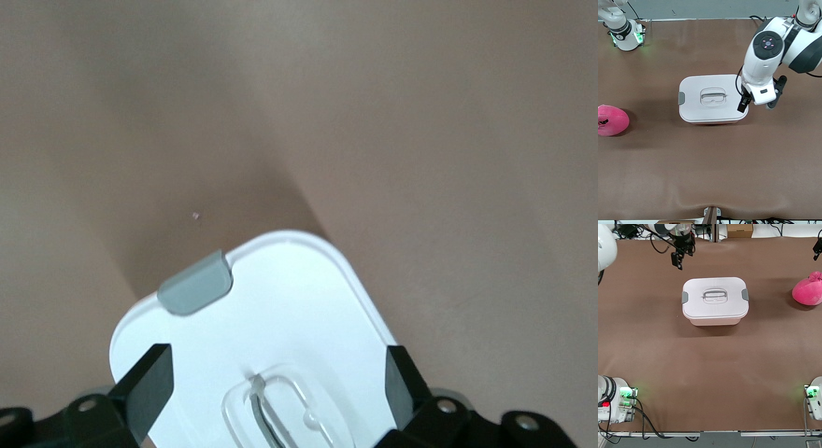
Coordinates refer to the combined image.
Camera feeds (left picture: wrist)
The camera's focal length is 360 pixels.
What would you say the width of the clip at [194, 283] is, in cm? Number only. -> 3.6
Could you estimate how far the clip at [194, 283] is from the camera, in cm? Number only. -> 29.4
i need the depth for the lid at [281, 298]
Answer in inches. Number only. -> 11.7
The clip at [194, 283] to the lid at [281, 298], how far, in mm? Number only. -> 72
